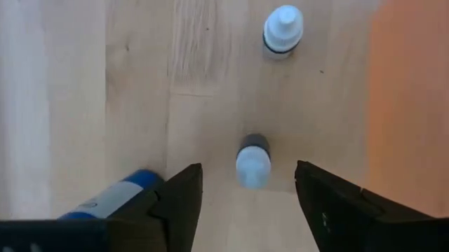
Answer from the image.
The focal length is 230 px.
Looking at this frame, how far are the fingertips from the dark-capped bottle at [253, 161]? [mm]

The fingertips are 5 mm from the dark-capped bottle at [253, 161].

